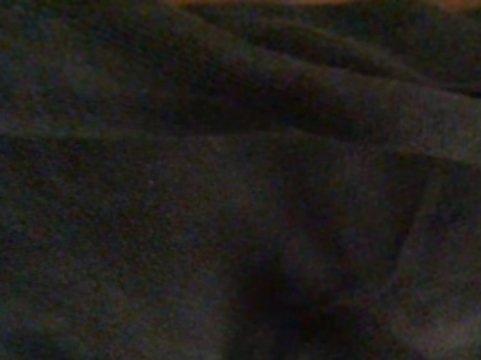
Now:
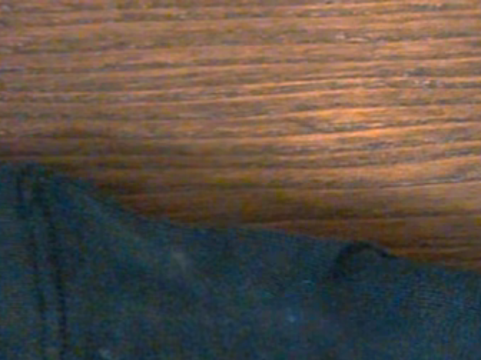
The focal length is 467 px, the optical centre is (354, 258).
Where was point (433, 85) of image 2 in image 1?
out of view
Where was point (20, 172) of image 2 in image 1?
out of view
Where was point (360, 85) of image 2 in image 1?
out of view
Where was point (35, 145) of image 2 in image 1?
out of view
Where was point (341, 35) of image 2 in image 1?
out of view
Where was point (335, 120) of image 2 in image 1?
out of view
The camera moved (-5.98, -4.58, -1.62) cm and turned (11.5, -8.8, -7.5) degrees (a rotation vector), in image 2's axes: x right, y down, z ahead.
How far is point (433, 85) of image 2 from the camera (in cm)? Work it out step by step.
Match in image 1: out of view, so can't triangulate
Depth ~ 9.2 cm
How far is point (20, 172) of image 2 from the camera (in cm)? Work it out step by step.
Match in image 1: out of view, so can't triangulate
Depth ~ 9.0 cm
